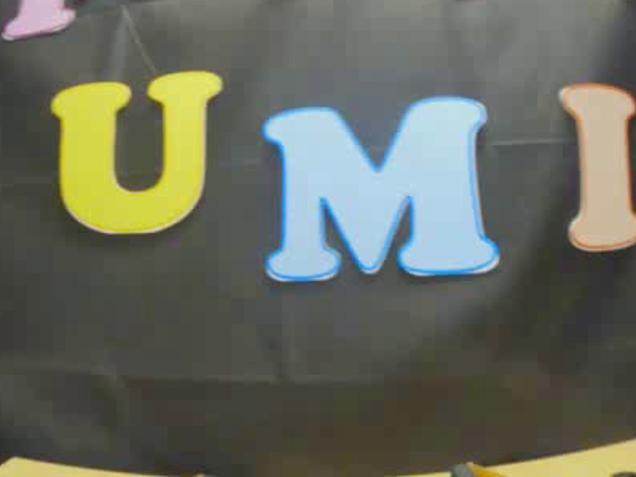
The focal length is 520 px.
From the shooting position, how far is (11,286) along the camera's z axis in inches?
29.94

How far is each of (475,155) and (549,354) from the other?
386mm

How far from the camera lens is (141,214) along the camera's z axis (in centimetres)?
75.8

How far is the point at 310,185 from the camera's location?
743 millimetres

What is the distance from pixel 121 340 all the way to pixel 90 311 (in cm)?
7.5

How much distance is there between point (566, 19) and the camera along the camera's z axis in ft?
2.435

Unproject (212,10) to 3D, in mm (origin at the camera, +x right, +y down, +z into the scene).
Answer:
(-177, -432, 763)

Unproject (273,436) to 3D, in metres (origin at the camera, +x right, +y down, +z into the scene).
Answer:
(-0.073, 0.357, 0.758)

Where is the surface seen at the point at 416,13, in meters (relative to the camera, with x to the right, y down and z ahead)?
(0.158, -0.419, 0.752)

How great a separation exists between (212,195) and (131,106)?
0.224 meters

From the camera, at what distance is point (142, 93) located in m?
0.775

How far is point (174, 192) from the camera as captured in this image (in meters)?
0.761

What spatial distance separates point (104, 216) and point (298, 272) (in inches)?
12.76

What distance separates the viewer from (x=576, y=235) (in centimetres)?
71.6

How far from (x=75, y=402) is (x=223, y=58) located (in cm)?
69.3

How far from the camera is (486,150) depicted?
0.747 meters

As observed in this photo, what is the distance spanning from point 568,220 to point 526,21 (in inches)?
15.43

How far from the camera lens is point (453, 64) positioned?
74.8cm
